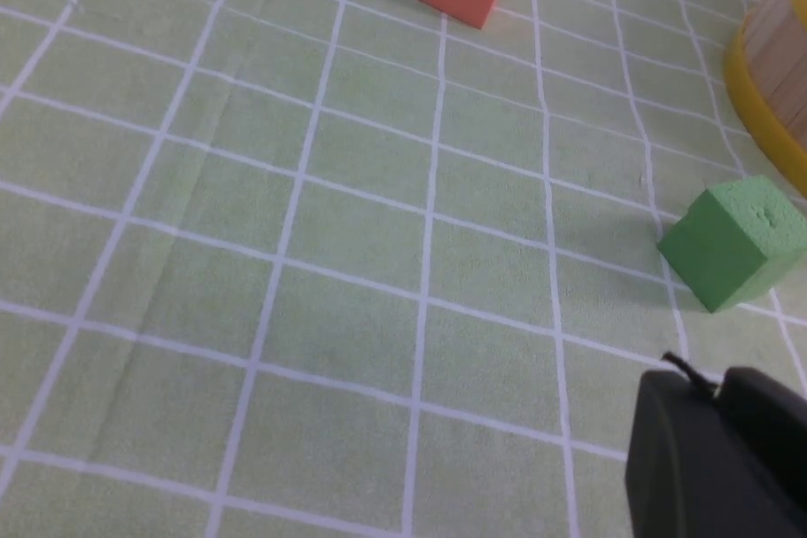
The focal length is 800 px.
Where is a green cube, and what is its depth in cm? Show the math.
Position in the image: (733, 246)
Opposite edges: (686, 285), (786, 196)
Size in pixels = √((786 − 686)² + (285 − 196)²) = 134 px
True size ≈ 4.9 cm
Distance from the camera = focal length × true size ÷ size in pixels = 800 × 4.9 ÷ 134 = 29.3 cm
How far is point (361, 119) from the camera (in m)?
0.311
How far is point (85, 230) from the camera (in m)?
0.237
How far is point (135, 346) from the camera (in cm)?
21.6
